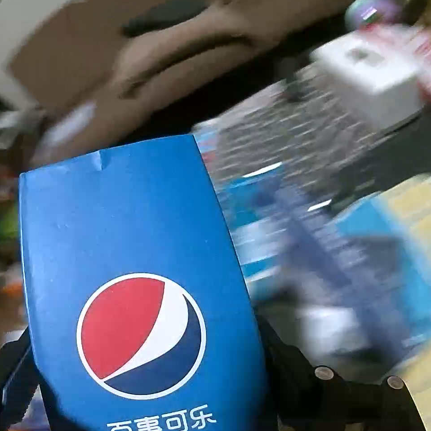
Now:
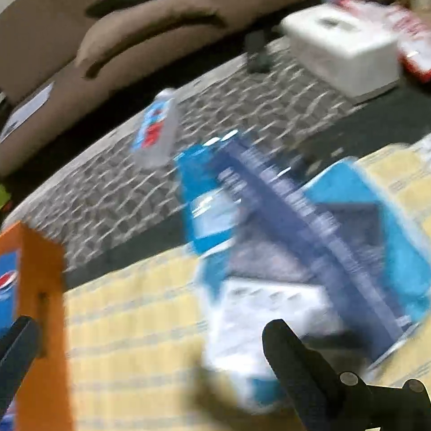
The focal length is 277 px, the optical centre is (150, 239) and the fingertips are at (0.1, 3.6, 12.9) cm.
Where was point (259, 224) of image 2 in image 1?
[297, 254]
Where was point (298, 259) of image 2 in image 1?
[329, 285]
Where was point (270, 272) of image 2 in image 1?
[307, 296]
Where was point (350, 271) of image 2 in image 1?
[372, 296]
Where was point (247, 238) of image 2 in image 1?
[288, 266]
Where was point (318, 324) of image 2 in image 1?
[347, 340]
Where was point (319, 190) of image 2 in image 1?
[349, 223]
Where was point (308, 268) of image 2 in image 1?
[338, 294]
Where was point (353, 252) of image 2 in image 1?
[375, 280]
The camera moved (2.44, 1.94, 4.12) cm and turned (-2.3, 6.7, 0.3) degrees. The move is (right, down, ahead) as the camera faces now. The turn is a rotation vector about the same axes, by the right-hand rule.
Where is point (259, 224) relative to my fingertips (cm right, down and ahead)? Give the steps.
Same point in image 1: (297, 254)
Lens distortion: too large to triangulate
Depth by eye ≈ 26.8 cm
Right of the camera ≈ 11.0 cm
Down from the camera ≈ -1.5 cm
Offset = (right, down, depth) - fingertips = (11.0, -1.5, 26.8) - (0.1, 3.6, 12.9) = (10.9, -5.1, 13.9) cm
Between the fingers? no
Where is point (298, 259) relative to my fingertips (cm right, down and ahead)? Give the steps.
Same point in image 1: (329, 285)
Lens distortion: too large to triangulate
Depth by eye ≈ 23.5 cm
Right of the camera ≈ 13.9 cm
Down from the camera ≈ 1.9 cm
Offset = (right, down, depth) - fingertips = (13.9, 1.9, 23.5) - (0.1, 3.6, 12.9) = (13.8, -1.7, 10.6) cm
Between the fingers? no
